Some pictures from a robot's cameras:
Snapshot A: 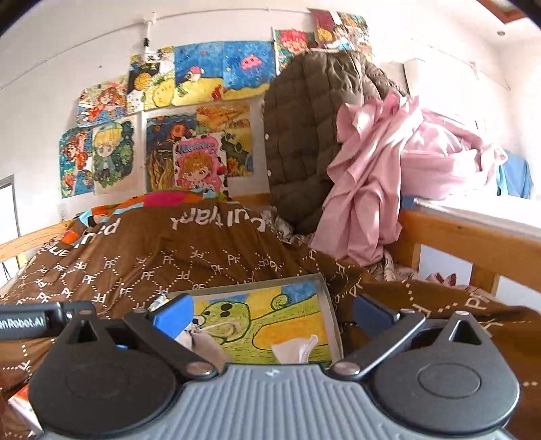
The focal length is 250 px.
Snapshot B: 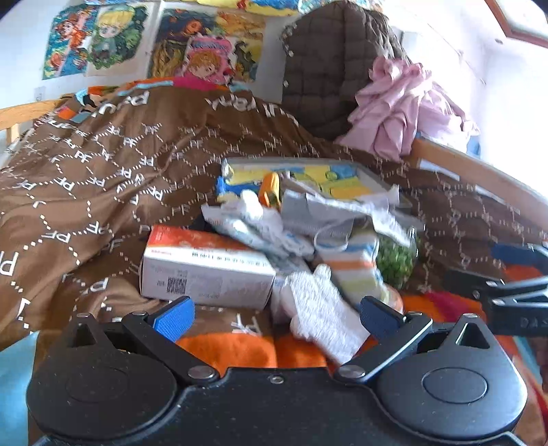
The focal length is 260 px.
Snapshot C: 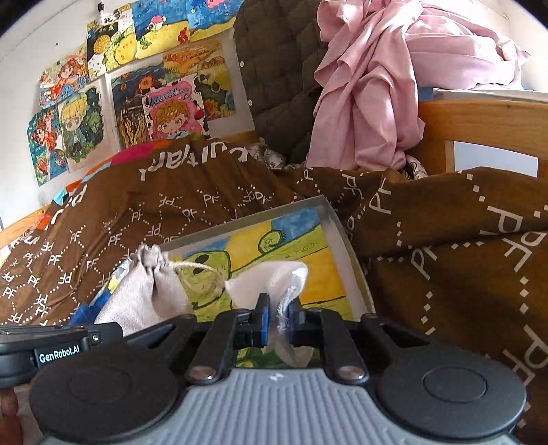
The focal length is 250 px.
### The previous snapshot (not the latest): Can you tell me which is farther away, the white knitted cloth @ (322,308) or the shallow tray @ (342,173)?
the shallow tray

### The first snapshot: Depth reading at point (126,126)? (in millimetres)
1030 millimetres

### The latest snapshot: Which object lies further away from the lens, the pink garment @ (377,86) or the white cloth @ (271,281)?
the pink garment

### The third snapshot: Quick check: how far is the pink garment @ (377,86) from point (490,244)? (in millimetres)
271 millimetres

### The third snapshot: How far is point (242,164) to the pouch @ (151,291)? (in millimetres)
372 millimetres

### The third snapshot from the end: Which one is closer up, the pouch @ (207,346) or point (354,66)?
the pouch @ (207,346)

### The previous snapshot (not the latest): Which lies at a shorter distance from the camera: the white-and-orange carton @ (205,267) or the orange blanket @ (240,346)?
the orange blanket

